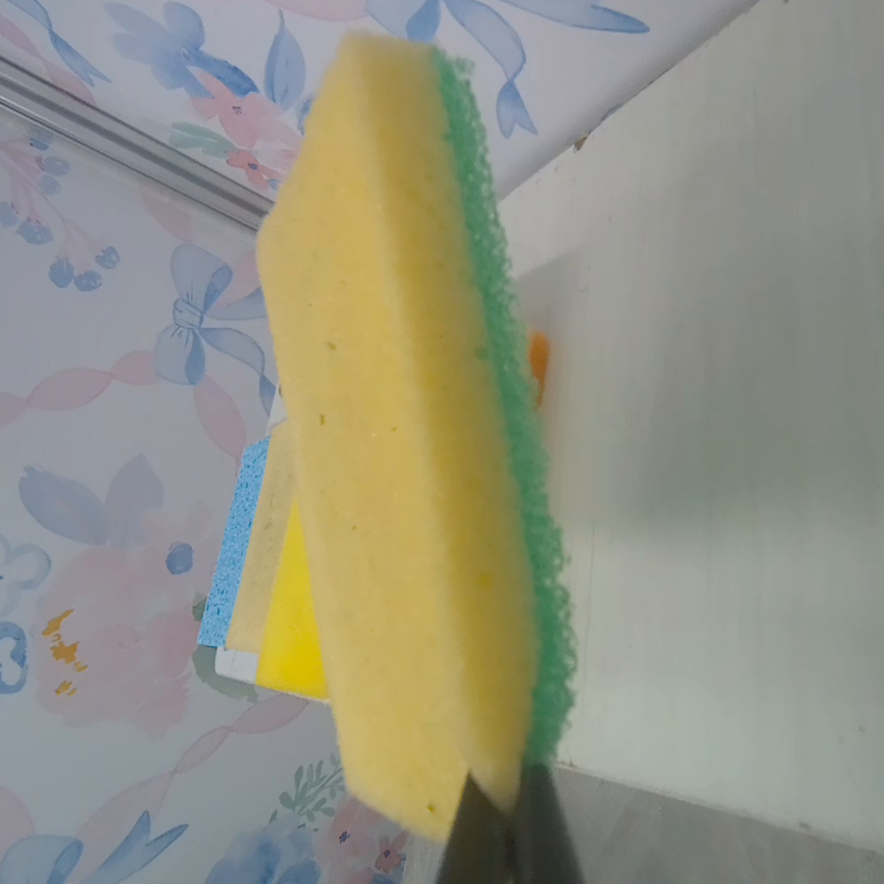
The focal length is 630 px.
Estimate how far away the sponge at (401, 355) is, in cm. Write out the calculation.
Actual size ≈ 9.9 cm
Endpoints: (350, 37), (469, 775)
Size in the image = √((469 - 350)² + (775 - 37)²) = 748 px
Depth = focal length × actual size / size in the image = 630 × 9.9 / 748 = 8.3 cm
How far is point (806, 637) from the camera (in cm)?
12.5
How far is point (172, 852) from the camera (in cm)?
65.5
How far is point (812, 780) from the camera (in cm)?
11.7
